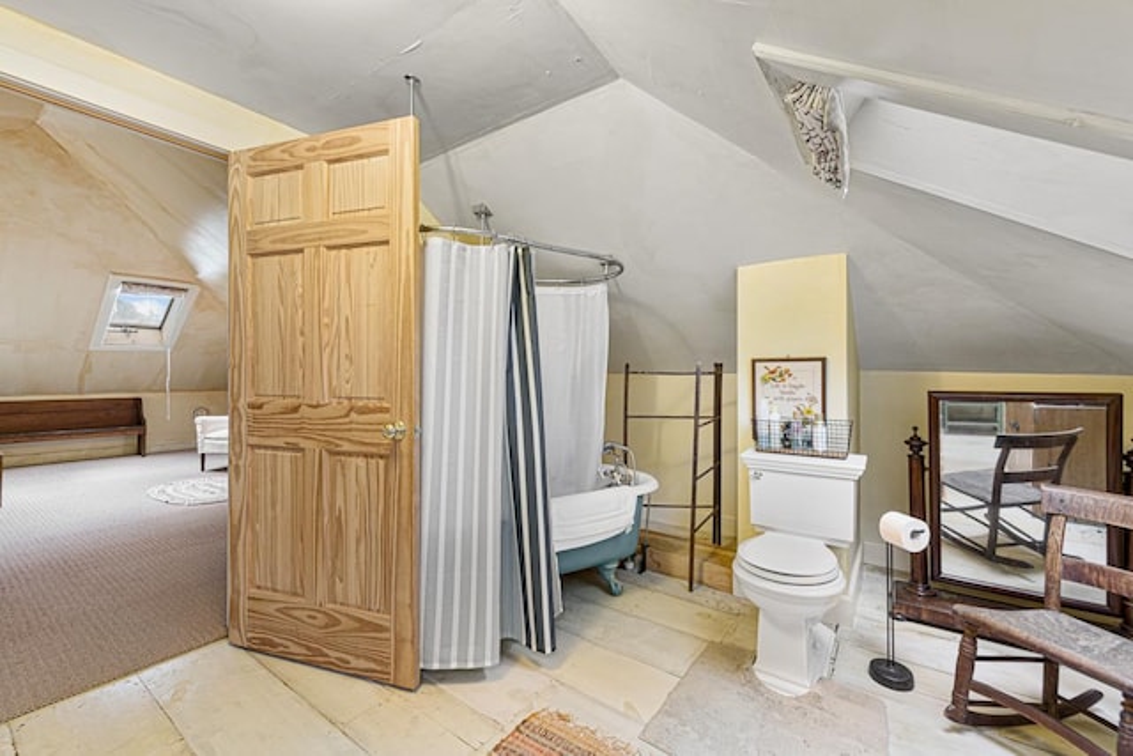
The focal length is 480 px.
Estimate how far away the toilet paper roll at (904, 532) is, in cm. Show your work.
Opposite edges: (878, 523), (929, 541)
Actual size ≈ 19.9 cm
Apparent size = √((929 - 878)² + (541 - 523)²) = 54 px
Distance from the camera = focal length × actual size / apparent size = 480 × 19.9 / 54 = 176.9 cm
